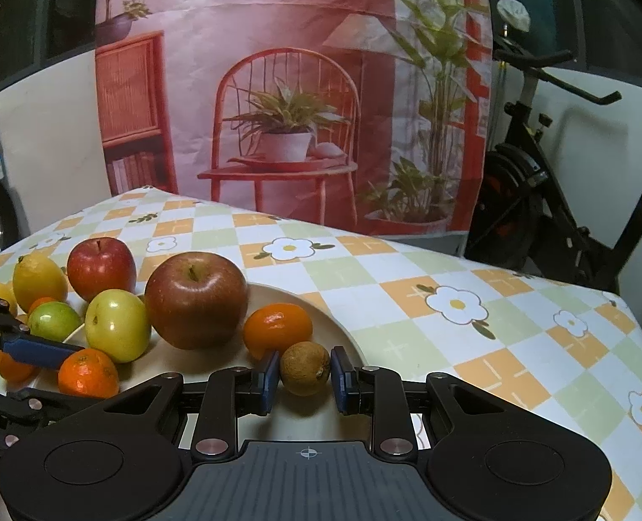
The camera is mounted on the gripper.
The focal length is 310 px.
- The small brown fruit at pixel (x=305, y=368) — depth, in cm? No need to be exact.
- About 13 centimeters.
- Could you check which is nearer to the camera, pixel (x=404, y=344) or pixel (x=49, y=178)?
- Pixel (x=404, y=344).
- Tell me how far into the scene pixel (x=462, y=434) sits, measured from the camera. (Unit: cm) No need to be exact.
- About 6 centimeters.
